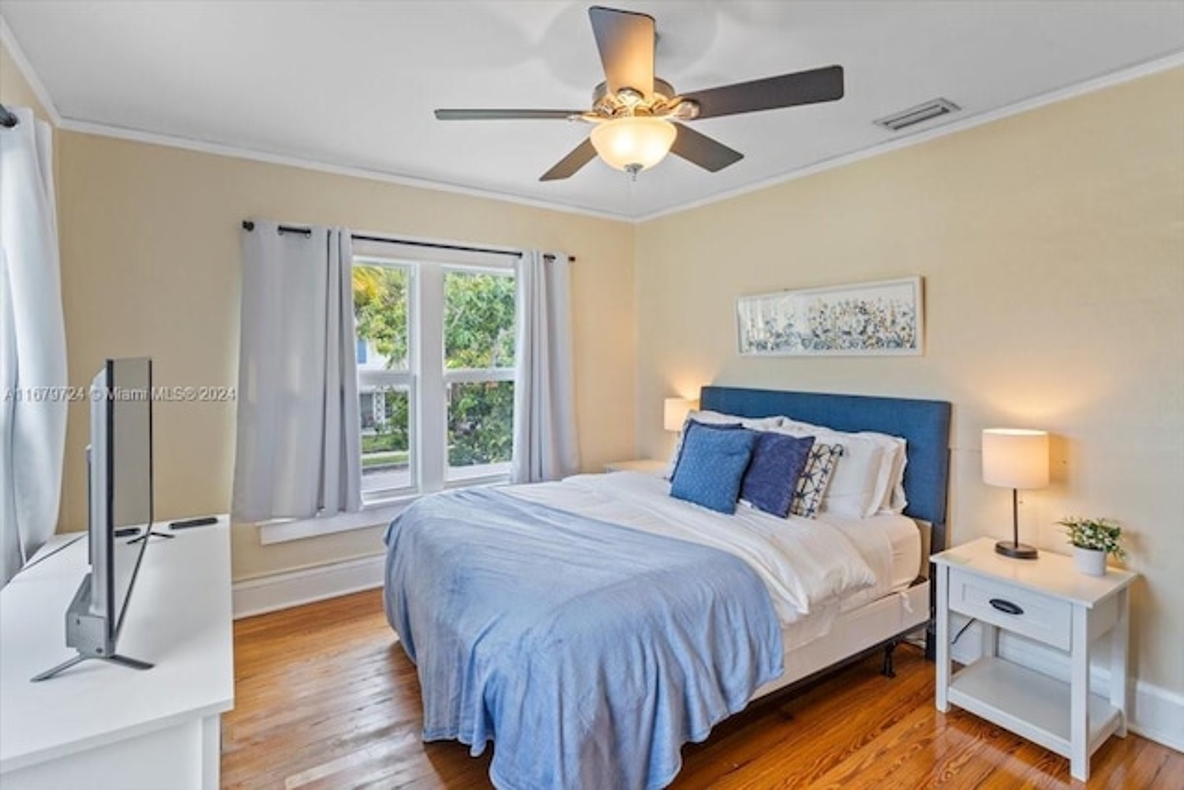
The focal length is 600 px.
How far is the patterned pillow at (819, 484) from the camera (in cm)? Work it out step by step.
Opposite edges: (829, 444), (800, 517)
Actual span ≈ 37.1 cm
Span in pixels = sqrt((829 - 800)^2 + (517 - 444)^2) = 79 px
Depth = focal length * actual span / span in pixels = 600 * 37.1 / 79 = 281.8 cm
